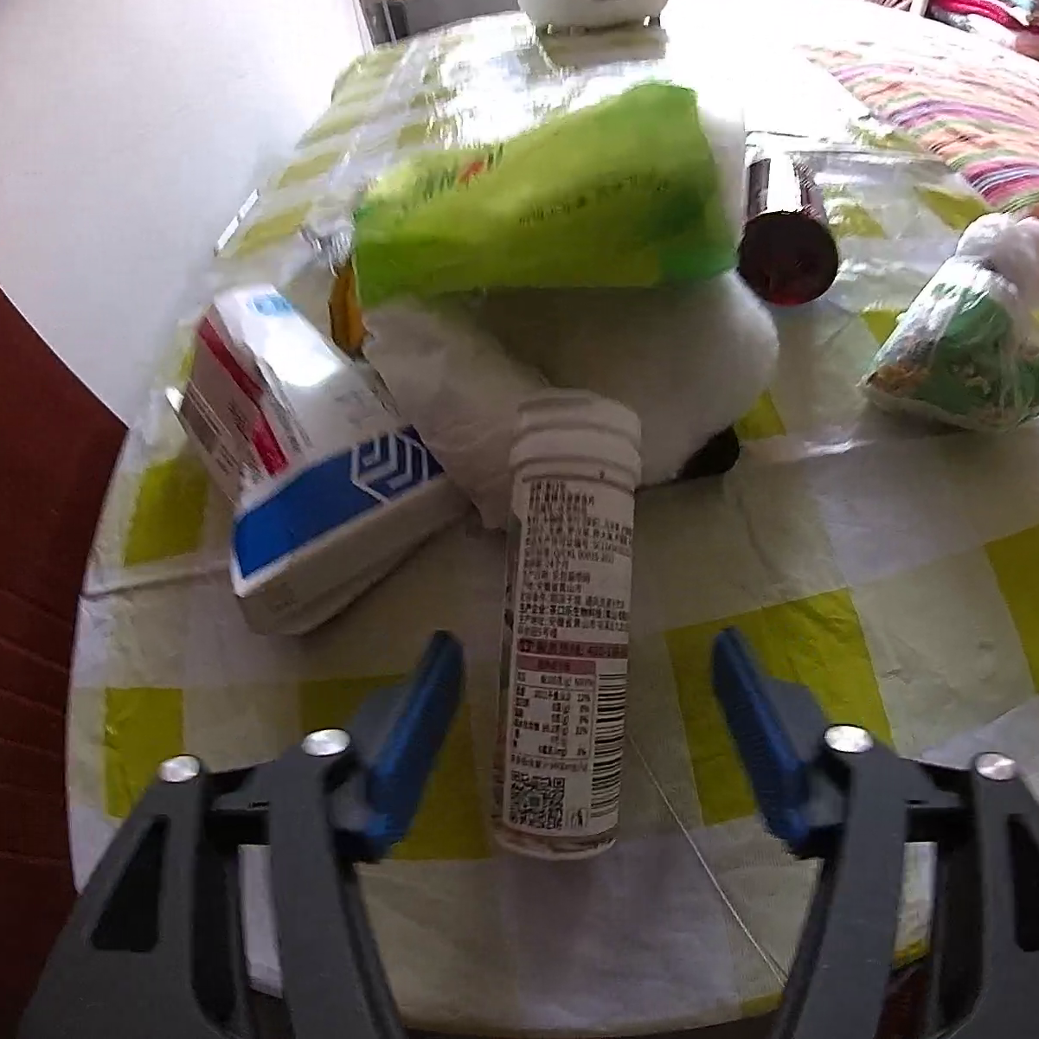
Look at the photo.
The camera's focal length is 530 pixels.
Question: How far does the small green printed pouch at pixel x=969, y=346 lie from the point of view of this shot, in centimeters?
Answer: 13.4

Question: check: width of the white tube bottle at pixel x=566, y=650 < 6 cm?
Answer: yes

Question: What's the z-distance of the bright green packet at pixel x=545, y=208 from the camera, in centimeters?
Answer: 10.6

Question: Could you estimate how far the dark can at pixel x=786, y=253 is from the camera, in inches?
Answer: 6.6

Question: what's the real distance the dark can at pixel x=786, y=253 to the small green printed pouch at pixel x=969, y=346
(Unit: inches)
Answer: 2.9

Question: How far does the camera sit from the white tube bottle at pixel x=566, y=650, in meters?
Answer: 0.107

